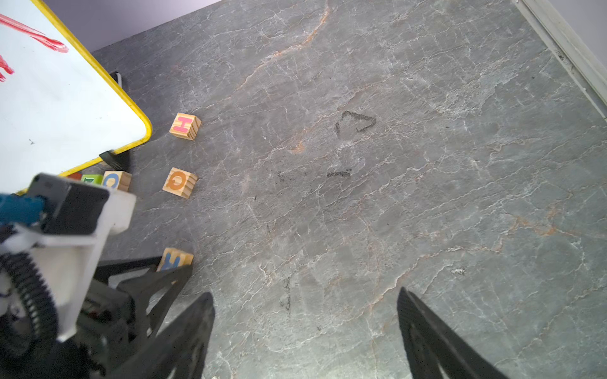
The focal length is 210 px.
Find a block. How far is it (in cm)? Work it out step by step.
Position in the image: (180, 182)
Opposite edges: (167, 176), (192, 188)
Apparent span = sqrt((192 - 167)**2 + (188 - 176)**2) = 28 px
True span ~ 3.4 cm
Depth = focal length * true span / apparent span = 210 * 3.4 / 28 = 25.5 cm
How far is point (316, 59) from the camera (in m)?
0.300
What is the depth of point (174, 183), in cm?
26.5
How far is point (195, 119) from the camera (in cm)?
29.3
